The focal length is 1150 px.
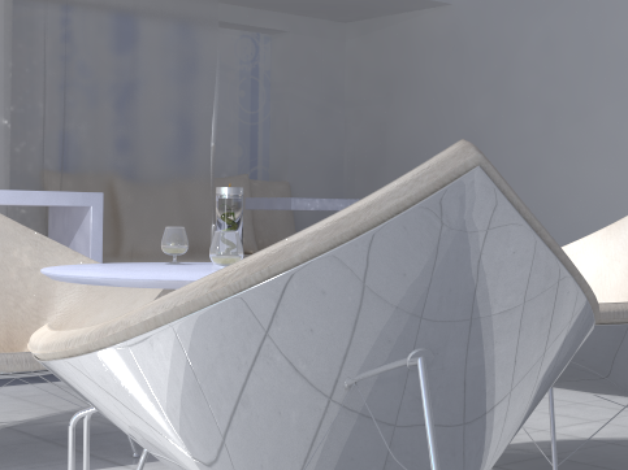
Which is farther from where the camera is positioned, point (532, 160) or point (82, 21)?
point (532, 160)

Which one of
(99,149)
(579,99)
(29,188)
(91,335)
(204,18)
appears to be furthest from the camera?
(579,99)

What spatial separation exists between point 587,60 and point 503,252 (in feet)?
17.1

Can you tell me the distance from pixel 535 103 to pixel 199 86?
8.43 ft

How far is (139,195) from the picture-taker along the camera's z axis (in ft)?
17.1

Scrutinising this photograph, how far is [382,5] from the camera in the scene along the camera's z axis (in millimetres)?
7319

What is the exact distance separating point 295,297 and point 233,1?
599 centimetres

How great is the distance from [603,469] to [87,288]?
1.53 meters

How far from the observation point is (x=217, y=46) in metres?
4.82

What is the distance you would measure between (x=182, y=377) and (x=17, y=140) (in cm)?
487

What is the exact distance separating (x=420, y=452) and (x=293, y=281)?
0.39m

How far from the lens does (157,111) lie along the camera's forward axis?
512cm

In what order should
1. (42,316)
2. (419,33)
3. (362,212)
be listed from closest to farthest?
(362,212) → (42,316) → (419,33)

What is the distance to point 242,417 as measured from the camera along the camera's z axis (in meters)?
1.58

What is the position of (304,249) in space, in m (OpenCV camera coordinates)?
(-0.01, 0.02, 1.45)

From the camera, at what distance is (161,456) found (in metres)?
1.70

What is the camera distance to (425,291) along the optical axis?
1516mm

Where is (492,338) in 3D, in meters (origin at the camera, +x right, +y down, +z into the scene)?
(0.25, 0.14, 1.62)

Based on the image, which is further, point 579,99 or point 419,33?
point 419,33

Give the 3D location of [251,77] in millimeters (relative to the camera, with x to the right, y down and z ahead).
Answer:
(-420, -1062, 7717)

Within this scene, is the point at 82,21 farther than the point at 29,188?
No

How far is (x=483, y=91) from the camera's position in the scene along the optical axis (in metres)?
7.05

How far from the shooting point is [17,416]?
12.1ft
